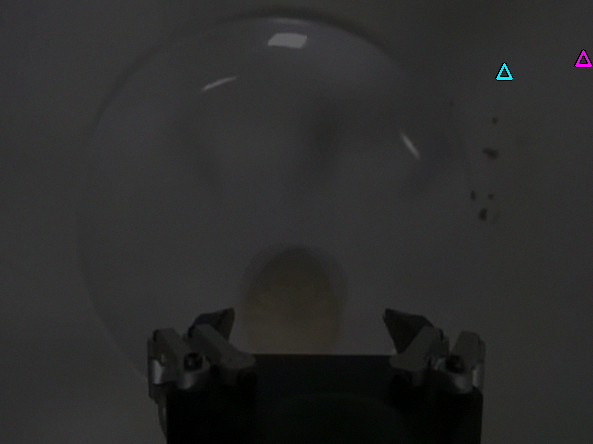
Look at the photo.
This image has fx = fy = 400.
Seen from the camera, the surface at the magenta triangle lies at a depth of 362 millimeters.
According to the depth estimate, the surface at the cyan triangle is 353 millimeters from the camera.
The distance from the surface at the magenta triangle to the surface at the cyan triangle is 79 millimeters.
